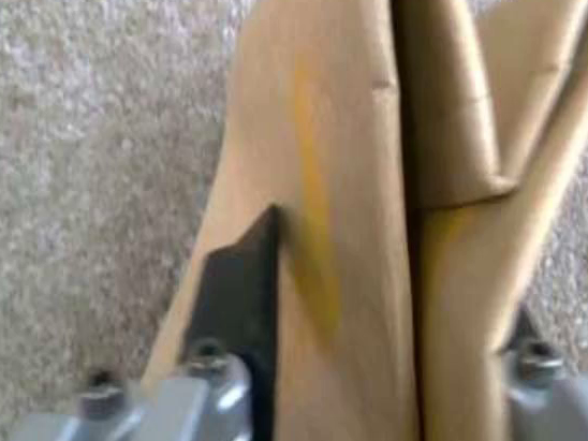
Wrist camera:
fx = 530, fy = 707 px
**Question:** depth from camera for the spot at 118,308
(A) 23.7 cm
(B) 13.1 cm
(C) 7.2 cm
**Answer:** (B) 13.1 cm

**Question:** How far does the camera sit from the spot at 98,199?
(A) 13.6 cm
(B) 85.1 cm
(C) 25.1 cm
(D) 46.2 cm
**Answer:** (A) 13.6 cm

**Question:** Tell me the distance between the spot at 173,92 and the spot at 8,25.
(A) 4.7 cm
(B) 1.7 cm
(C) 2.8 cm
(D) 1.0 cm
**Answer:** (A) 4.7 cm

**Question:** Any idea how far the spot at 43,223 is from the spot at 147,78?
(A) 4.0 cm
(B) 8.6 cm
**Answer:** (A) 4.0 cm

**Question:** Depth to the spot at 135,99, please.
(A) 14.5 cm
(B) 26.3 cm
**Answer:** (A) 14.5 cm

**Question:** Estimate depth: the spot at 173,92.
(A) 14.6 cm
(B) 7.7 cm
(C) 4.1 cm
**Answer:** (A) 14.6 cm

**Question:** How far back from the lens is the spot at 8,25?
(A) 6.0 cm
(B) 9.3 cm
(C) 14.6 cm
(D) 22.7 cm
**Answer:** (C) 14.6 cm

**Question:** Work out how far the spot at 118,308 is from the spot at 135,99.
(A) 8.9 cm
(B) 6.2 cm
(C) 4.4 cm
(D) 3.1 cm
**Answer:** (C) 4.4 cm

